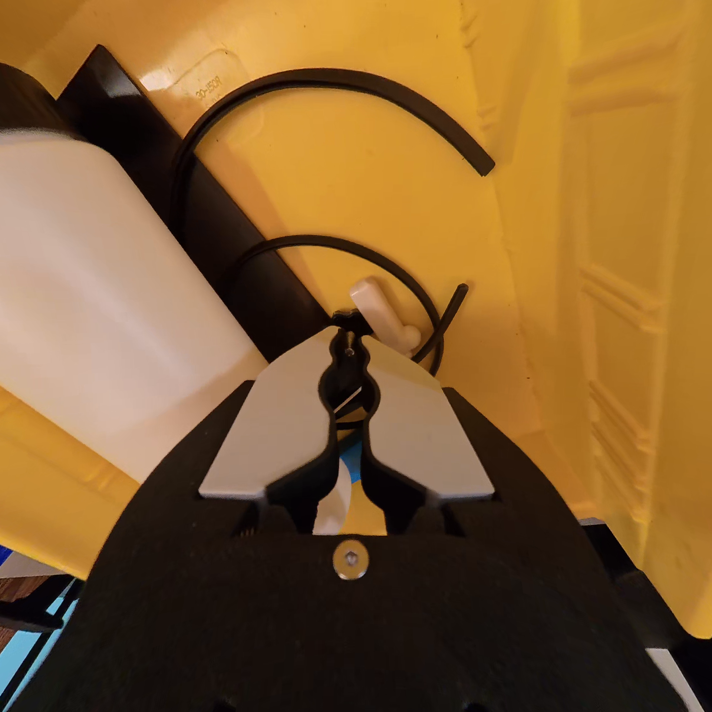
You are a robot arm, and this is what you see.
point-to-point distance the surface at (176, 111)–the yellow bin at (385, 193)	8.3 cm
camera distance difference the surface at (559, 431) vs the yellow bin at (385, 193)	4.2 cm
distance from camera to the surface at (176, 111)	11.1 cm
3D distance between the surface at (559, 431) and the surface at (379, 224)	14.4 cm
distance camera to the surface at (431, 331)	15.6 cm
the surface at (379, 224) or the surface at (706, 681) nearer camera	The surface at (379, 224)
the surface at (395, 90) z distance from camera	10.0 cm
